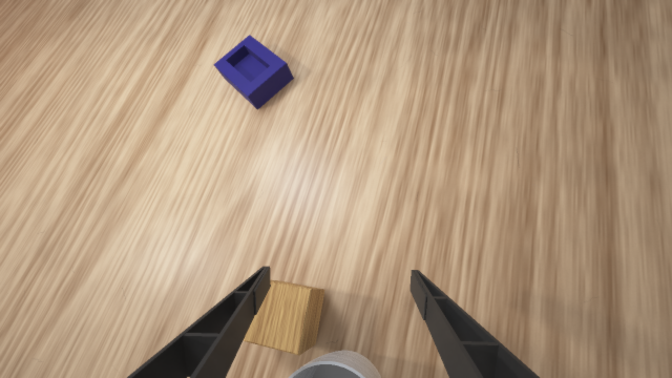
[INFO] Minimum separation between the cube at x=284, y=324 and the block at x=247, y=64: 186 millimetres
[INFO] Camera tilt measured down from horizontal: 66 deg
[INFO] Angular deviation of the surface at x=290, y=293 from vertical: 90 deg
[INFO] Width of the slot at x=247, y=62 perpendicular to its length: 28 millimetres
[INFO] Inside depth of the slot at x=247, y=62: 12 millimetres
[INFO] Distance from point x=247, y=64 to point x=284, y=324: 282 millimetres
